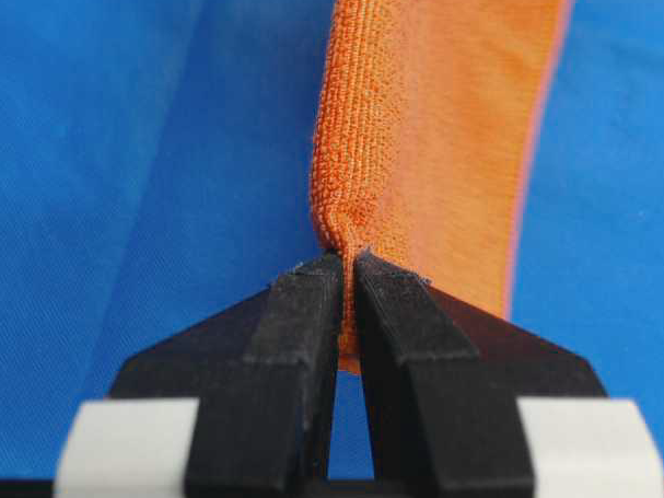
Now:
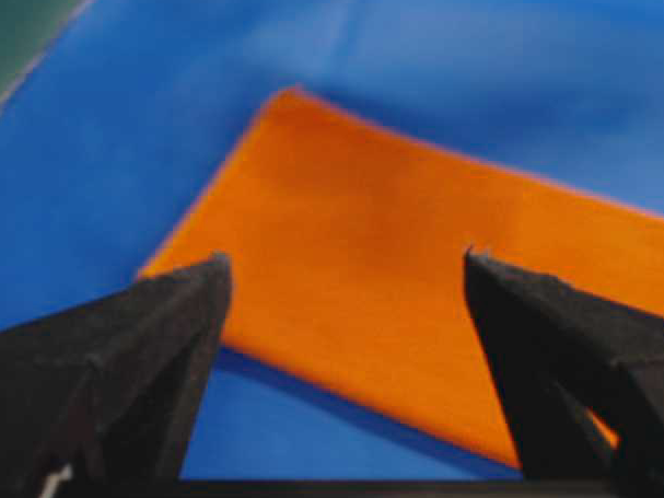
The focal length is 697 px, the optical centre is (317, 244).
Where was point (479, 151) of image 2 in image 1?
out of view
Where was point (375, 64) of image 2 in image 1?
out of view
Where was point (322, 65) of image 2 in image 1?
out of view
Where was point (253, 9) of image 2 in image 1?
out of view
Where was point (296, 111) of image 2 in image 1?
out of view
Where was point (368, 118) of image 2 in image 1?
out of view
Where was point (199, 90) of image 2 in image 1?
out of view
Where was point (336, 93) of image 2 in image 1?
out of view
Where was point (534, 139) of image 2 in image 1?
out of view
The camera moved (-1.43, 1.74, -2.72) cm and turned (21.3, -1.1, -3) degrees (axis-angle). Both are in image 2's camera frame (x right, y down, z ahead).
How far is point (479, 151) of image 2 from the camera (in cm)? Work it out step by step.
Same point in image 1: out of view, so can't triangulate
Depth by eye ≈ 38.4 cm
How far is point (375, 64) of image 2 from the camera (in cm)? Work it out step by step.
Same point in image 1: out of view, so can't triangulate
Depth by eye ≈ 42.6 cm
